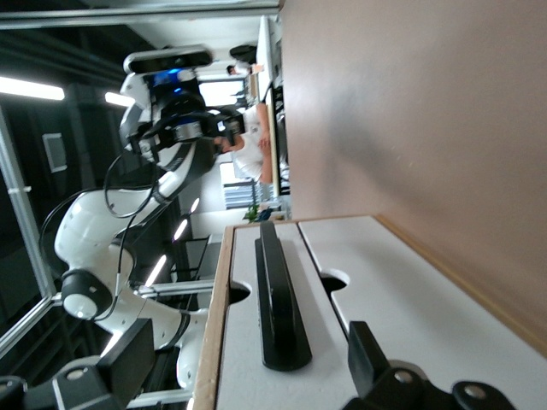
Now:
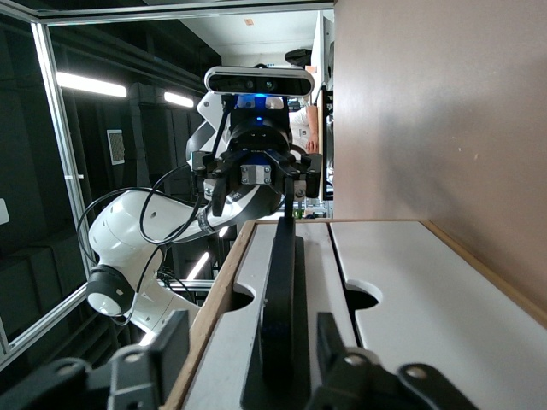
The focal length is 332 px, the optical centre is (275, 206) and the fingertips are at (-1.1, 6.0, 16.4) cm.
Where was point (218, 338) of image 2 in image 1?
[231, 323]
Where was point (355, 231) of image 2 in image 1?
[320, 228]
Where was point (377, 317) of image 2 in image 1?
[348, 296]
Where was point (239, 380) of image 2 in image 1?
[257, 349]
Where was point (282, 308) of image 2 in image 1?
[285, 294]
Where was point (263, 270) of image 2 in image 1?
[252, 268]
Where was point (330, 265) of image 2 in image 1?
[305, 258]
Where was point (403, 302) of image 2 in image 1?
[366, 283]
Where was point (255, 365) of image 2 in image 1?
[268, 336]
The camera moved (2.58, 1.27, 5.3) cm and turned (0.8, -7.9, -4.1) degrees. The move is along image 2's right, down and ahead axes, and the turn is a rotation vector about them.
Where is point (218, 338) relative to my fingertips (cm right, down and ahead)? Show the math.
In image 1: (231, 323)
Lens distortion: small
Corrected for the turn = (231, 323) rotated by (-0.8, 7.9, 4.1) degrees = (269, 325)
Shift in x = 269 - 218 = 51 px
Pixels from centre = 269 - 275 = -6 px
Depth = (focal length * move right - pixels from centre * move ahead) / shift = (332 * 2.58 - (-6) * 5.3) / 51 = (856.56 - (-31.8)) / 51 = 888.36 / 51 = 17.4 cm
Right of the camera = (x - centre x) * depth / focal length = (218 - 275) * 17.4 / 332 = -3.0 cm
Down from the camera = (y - centre y) * depth / focal length = (338 - 206) * 17.4 / 332 = 6.9 cm
From the fingertips = (right, down, depth) - fingertips = (-3.0, 6.9, 17.4) - (-1.1, 6.0, 16.4) = (-1.9, 0.9, 1.0) cm
Is that point where the fingertips would close? maybe
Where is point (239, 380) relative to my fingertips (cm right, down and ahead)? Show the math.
In image 1: (257, 349)
Lens distortion: small
Corrected for the turn = (257, 349) rotated by (-0.8, 7.9, 4.1) degrees = (292, 354)
Shift in x = 292 - 239 = 53 px
Pixels from centre = 292 - 275 = 17 px
Depth = (focal length * move right - pixels from centre * move ahead) / shift = (332 * 2.58 - 17 * 5.3) / 53 = (856.56 - 90.1) / 53 = 766.46 / 53 = 14.5 cm
Right of the camera = (x - centre x) * depth / focal length = (239 - 275) * 14.5 / 332 = -1.6 cm
Down from the camera = (y - centre y) * depth / focal length = (380 - 206) * 14.5 / 332 = 7.6 cm
From the fingertips = (right, down, depth) - fingertips = (-1.6, 7.6, 14.5) - (-1.1, 6.0, 16.4) = (-0.5, 1.6, -1.9) cm
Is that point where the fingertips would close? maybe
